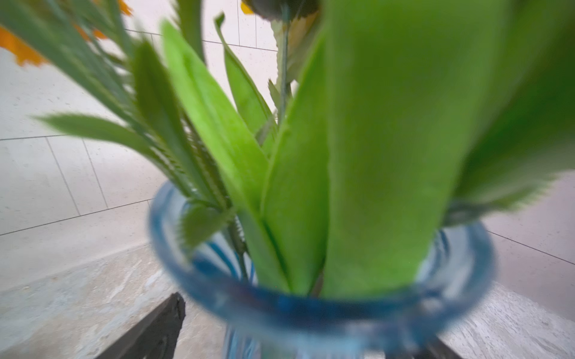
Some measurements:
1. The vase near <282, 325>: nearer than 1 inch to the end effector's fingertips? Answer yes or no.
no
